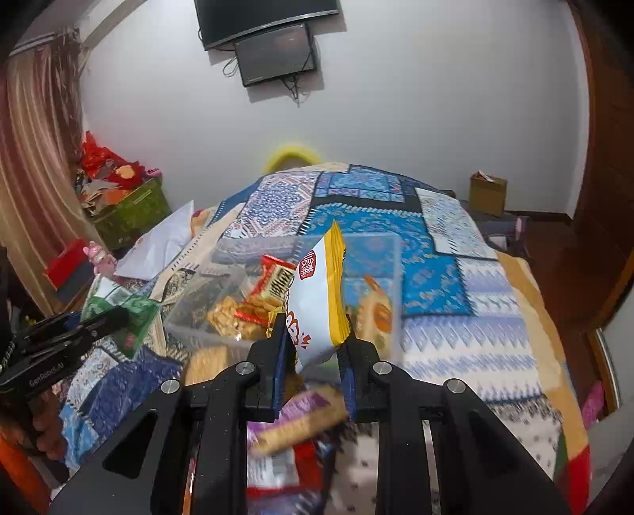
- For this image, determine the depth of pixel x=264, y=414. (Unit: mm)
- 64 millimeters
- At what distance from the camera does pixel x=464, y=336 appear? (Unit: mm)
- 220 millimeters
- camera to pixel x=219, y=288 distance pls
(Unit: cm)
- 34.0 centimeters
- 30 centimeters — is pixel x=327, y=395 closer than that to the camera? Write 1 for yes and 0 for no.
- 1
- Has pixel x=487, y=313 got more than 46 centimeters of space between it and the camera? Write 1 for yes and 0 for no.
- 0
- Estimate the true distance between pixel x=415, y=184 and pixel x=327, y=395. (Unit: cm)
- 54.2 centimeters
